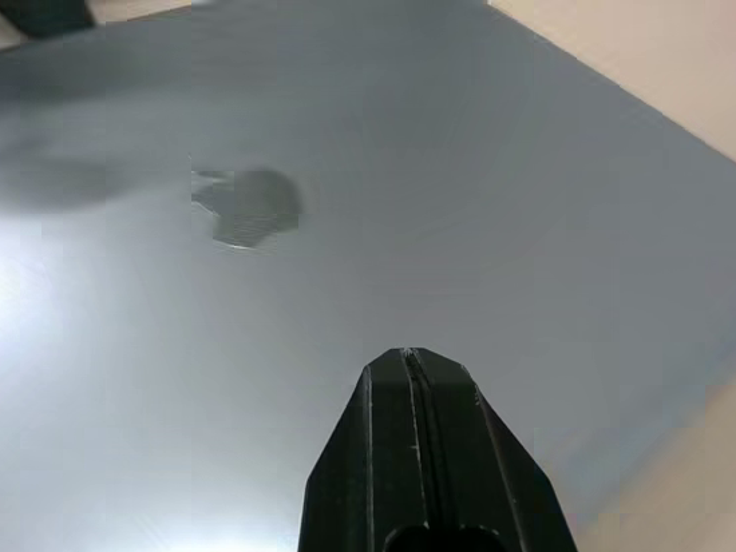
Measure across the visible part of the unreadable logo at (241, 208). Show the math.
Actual span ≈ 2.7 cm
Endpoints: (205, 208), (301, 208)
Apparent span = 301 − 205 = 96 px
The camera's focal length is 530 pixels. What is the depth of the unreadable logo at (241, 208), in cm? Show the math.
Depth = focal length × actual span / apparent span = 530 × 2.7 / 96 = 14.9 cm
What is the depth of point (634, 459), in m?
0.115
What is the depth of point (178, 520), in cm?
10.1
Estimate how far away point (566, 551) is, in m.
0.059
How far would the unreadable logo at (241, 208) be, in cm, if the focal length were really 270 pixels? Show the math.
Depth = focal length × actual span / apparent span = 270 × 2.7 / 96 = 7.6 cm
